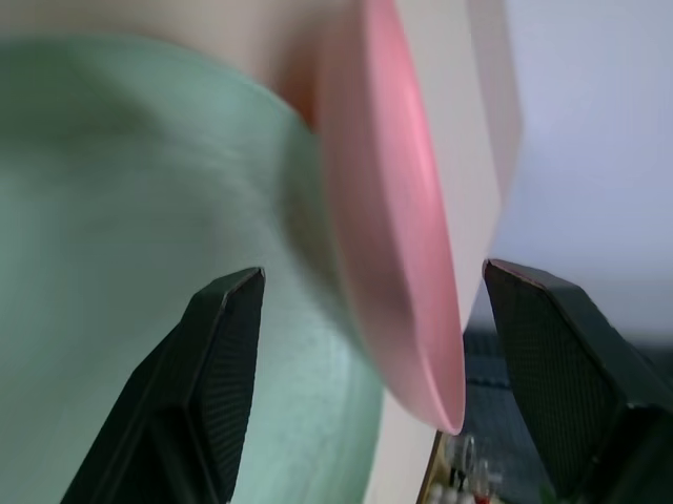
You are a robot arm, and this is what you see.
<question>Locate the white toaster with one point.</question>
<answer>no white toaster in view</answer>
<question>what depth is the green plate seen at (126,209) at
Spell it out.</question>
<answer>eleven centimetres</answer>
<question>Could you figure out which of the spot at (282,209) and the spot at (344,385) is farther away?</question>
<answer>the spot at (344,385)</answer>
